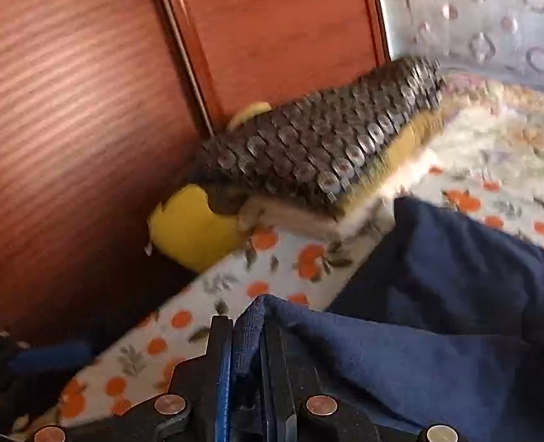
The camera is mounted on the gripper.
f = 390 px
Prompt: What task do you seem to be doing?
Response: I seem to be handling a piece of fabric on a bed, perhaps to fold or move it.

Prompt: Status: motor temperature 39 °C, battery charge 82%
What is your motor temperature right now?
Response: 39 °C

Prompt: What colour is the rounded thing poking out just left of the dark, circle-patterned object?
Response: It is yellow.

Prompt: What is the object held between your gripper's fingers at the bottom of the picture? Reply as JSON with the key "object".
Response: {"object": "cloth"}

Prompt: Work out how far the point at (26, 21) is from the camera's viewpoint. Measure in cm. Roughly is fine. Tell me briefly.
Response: 53 centimetres, roughly.

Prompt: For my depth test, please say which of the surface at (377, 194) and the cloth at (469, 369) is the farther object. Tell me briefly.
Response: Probably the surface at (377, 194).

